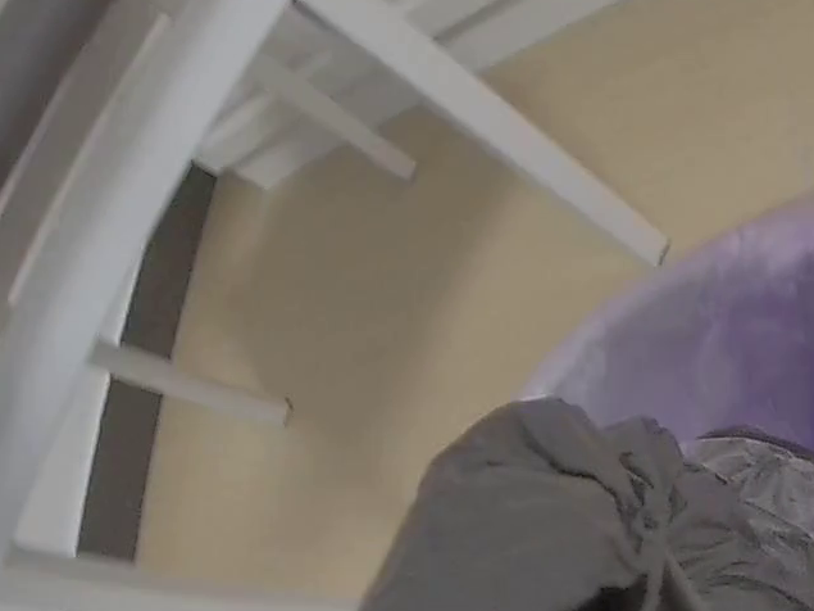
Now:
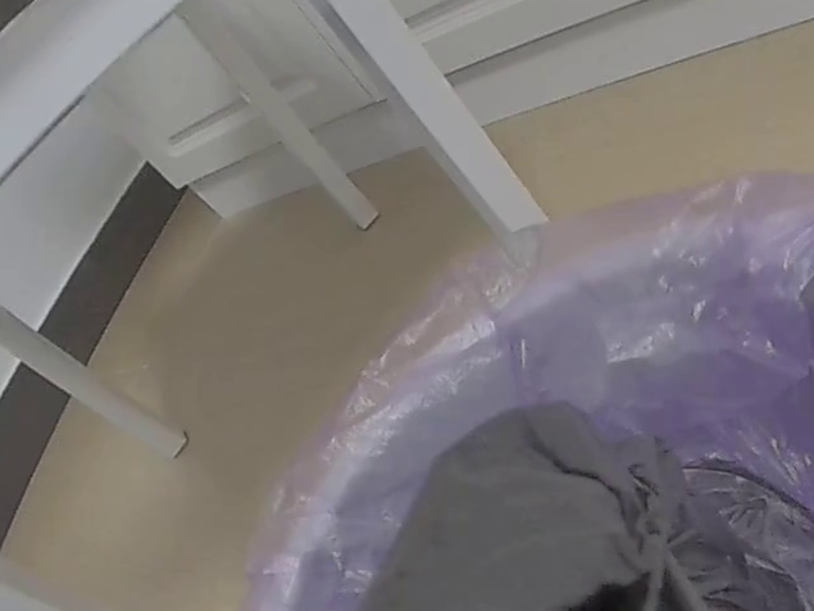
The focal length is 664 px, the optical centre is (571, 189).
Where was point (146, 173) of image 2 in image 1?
[189, 171]
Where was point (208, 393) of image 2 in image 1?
[297, 363]
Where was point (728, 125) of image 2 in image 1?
[736, 35]
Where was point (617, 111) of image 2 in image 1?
[626, 31]
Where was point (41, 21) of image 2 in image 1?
[114, 142]
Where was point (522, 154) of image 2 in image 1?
[542, 87]
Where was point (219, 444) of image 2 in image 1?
[321, 409]
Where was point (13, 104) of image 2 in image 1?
[112, 221]
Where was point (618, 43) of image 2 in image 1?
out of view
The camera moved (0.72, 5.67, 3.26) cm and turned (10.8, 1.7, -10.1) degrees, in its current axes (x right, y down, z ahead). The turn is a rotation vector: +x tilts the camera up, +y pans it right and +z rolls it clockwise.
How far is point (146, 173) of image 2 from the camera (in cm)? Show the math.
Match in image 1: (189, 171)
Lens distortion: too large to triangulate
Depth by eye ≈ 104.8 cm
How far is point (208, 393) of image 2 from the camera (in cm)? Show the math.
Match in image 1: (297, 363)
Lens distortion: too large to triangulate
Depth by eye ≈ 66.8 cm
